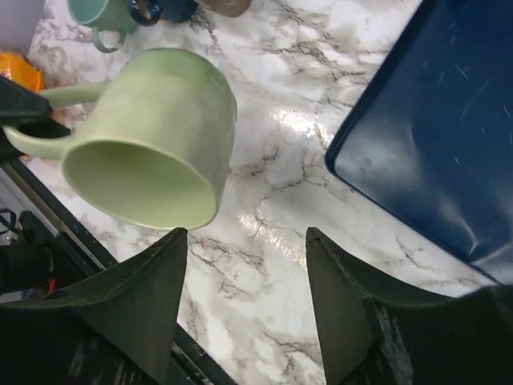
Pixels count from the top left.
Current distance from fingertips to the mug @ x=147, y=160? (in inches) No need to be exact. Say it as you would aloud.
Four inches.
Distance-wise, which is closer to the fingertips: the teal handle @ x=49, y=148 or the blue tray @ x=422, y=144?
The teal handle.
